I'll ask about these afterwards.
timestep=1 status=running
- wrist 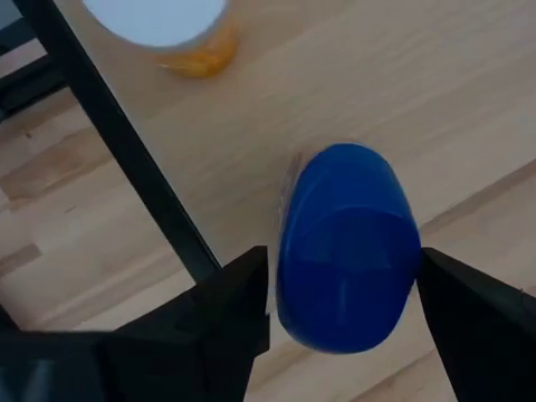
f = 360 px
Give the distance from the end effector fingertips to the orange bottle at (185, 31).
84 millimeters.
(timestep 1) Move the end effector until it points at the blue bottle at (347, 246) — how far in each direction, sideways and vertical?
Left 2 millimeters, up 12 millimeters.
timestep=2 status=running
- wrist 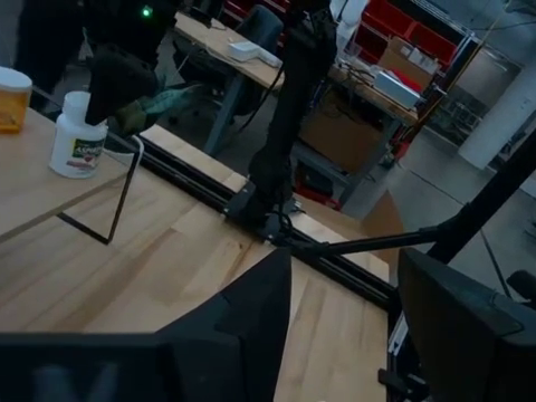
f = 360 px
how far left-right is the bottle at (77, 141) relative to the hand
Left 285 millimeters.
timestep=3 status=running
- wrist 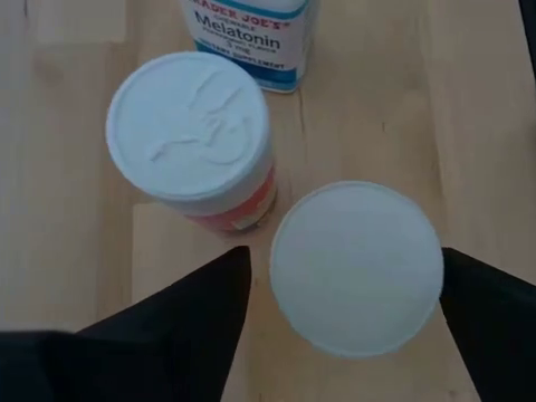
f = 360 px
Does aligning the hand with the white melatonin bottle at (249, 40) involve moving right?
Nope.
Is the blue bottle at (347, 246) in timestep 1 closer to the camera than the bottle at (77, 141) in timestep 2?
Yep.
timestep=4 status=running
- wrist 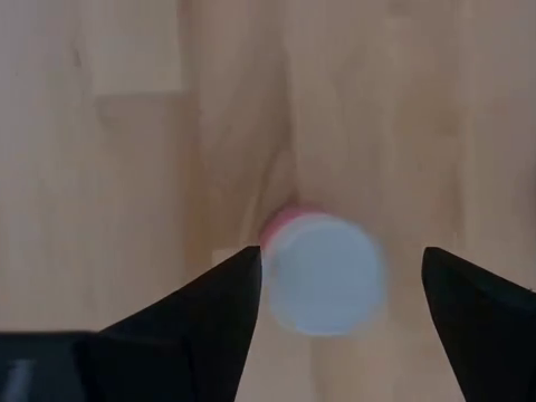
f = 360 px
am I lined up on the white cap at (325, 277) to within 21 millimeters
Yep.
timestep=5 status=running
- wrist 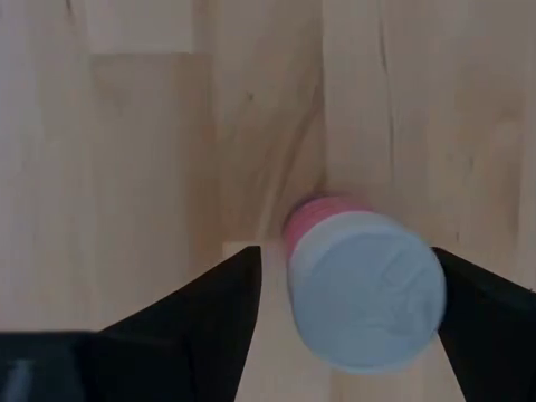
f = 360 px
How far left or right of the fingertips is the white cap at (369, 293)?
Right 2 millimeters.
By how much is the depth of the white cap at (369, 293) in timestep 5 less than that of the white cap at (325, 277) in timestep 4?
29 millimeters.
